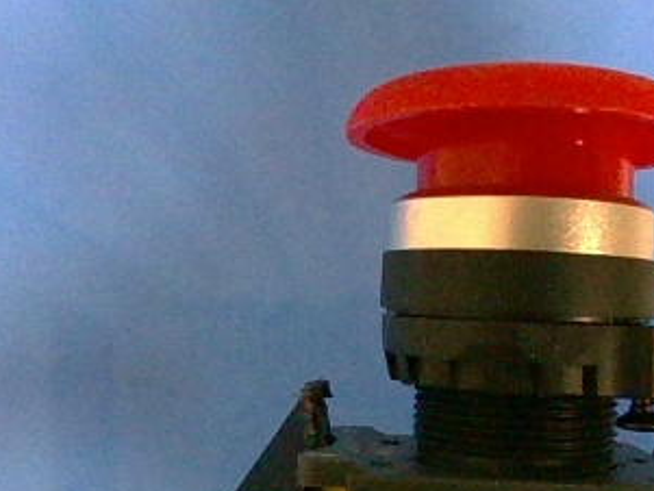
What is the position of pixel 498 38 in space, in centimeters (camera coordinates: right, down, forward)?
(3.6, -4.4, 17.8)

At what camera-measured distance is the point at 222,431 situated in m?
0.17

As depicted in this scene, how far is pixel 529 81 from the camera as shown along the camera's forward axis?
0.08 metres

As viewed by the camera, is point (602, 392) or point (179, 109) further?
point (179, 109)

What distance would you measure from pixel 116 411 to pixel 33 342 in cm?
2.1

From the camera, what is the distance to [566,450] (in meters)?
0.08

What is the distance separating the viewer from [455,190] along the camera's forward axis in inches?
3.35

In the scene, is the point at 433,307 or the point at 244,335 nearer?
the point at 433,307

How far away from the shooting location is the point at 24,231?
176 mm

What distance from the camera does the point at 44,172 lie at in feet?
0.58

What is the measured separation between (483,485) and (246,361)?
3.87 inches

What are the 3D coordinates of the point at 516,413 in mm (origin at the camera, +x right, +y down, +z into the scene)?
(17, 15, 79)

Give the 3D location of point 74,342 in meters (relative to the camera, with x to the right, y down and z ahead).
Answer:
(-0.048, 0.018, 0.171)

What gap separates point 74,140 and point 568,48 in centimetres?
10.3

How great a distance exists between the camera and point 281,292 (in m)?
0.17

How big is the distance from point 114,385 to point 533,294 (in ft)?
0.36

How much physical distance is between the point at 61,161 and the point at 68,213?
1.1 cm

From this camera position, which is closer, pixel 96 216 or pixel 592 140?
pixel 592 140

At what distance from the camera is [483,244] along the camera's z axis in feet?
0.27

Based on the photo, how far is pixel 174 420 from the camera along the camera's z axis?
0.17 m

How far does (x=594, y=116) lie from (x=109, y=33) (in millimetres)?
129
